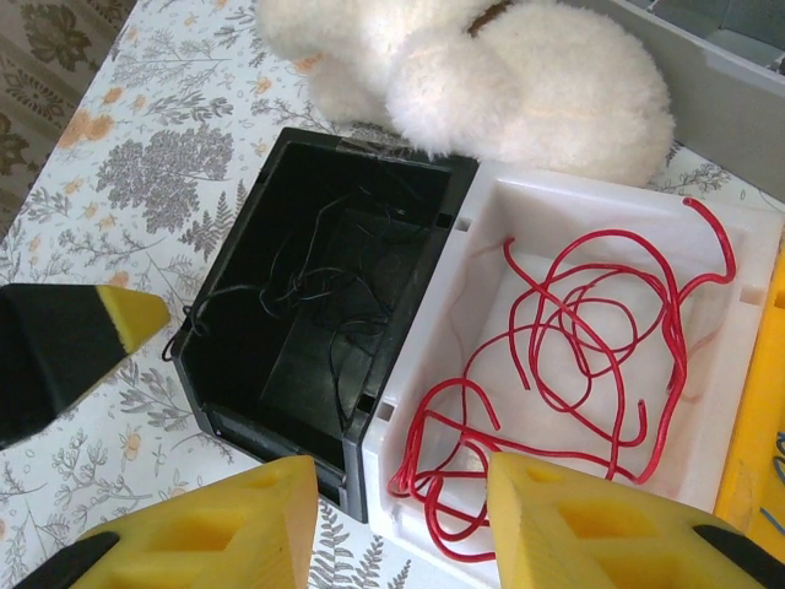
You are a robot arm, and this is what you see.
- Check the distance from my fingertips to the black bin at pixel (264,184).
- 209 mm
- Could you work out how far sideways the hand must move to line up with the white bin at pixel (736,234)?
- right: 129 mm
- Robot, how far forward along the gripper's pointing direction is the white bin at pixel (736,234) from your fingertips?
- 101 mm
